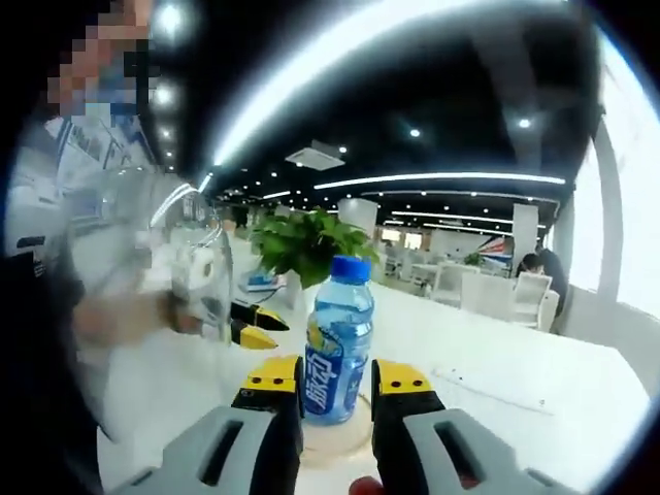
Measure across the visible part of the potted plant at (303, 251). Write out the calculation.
Actual span ≈ 23.6 cm
Edges: (274, 272), (344, 223)
Span in the image = √((344 - 274)² + (272 - 223)²) = 85 px
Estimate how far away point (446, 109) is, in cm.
203.0
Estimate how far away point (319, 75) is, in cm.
189.3
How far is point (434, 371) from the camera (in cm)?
37.4
